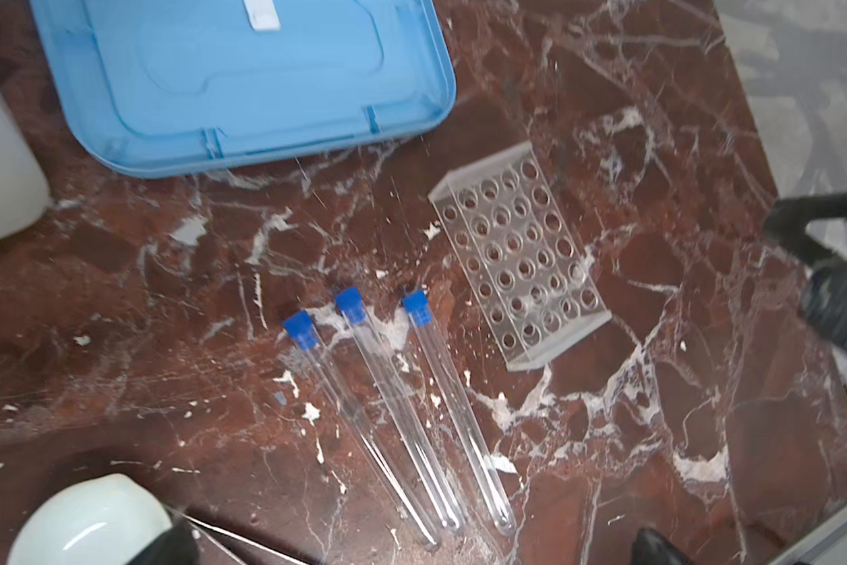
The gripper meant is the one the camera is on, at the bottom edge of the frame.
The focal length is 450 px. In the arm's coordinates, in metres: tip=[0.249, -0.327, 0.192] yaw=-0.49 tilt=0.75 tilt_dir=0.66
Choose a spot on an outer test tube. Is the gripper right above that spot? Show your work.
Outer test tube: pixel (417, 303)
Spot straight below the gripper: (287, 457)
Error right in the picture ≈ 0.076 m
Error up in the picture ≈ 0.089 m
Picture right, in the arm's axes = (cos(yaw), sin(yaw)) = (cos(-0.49), sin(-0.49)) = (0.882, -0.471)
Picture up, in the arm's axes = (-sin(yaw), cos(yaw)) = (0.471, 0.882)
Move = error right · picture right + error up · picture up = 0.076 · (0.882, -0.471) + 0.089 · (0.471, 0.882) = (0.109, 0.043) m
Goal = tip + move = (0.249, -0.327) + (0.109, 0.043) = (0.358, -0.284) m
Length of the move = √(0.109² + 0.043²) = 0.117 m
Lined up (within 0.02 m)? 0.117 ≥ 0.02, so no
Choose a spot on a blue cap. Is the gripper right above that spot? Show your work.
Blue cap: pixel (300, 328)
Spot straight below the gripper: (287, 457)
Error right in the picture ≈ 0.001 m
Error up in the picture ≈ 0.070 m
Picture right, in the arm's axes = (cos(yaw), sin(yaw)) = (cos(-0.49), sin(-0.49)) = (0.882, -0.471)
Picture up, in the arm's axes = (-sin(yaw), cos(yaw)) = (0.471, 0.882)
Move = error right · picture right + error up · picture up = 0.001 · (0.882, -0.471) + 0.070 · (0.471, 0.882) = (0.034, 0.061) m
Goal = tip + move = (0.249, -0.327) + (0.034, 0.061) = (0.283, -0.266) m
Length of the move = √(0.034² + 0.061²) = 0.070 m
Lined up (within 0.02 m)? 0.070 ≥ 0.02, so no
